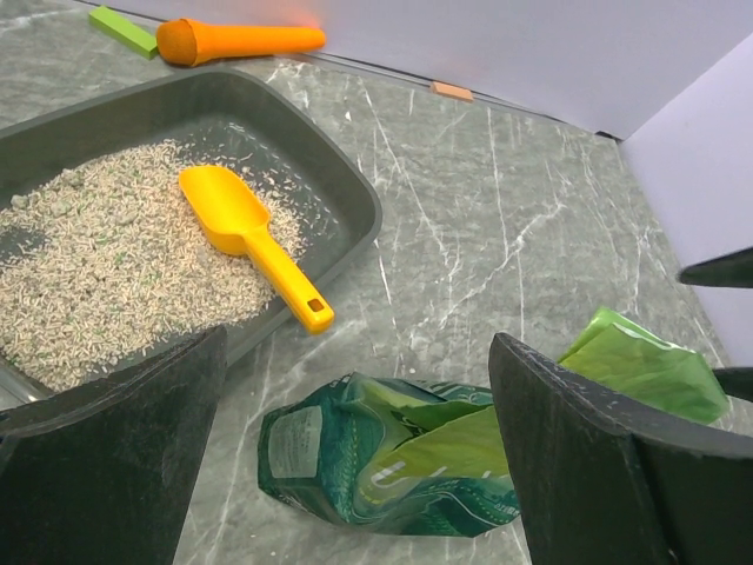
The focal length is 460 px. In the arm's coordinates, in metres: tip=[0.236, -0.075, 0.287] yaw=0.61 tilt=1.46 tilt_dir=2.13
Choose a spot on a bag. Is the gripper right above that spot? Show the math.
Bag: pixel (400, 452)
Where the gripper would land: (225, 476)
Error right in the image ≈ 0.052 m
Error up in the image ≈ -0.016 m (measured in the arm's xy plane; from this camera angle, the point appears above the landing spot)
Image right, in the arm's axes = (cos(yaw), sin(yaw)) = (cos(0.61), sin(0.61)) = (0.820, 0.573)
Image up, in the arm's axes = (-sin(yaw), cos(yaw)) = (-0.573, 0.820)
Move = error right × image right + error up × image up = 0.052 × (0.820, 0.573) + (-0.016) × (-0.573, 0.820) = (0.052, 0.017) m
Goal = tip + move = (0.236, -0.075) + (0.052, 0.017) = (0.288, -0.058) m
Distance to move = √(0.052² + 0.017²) = 0.055 m
Lined up (within 0.02 m)? 0.055 ≥ 0.02, so no
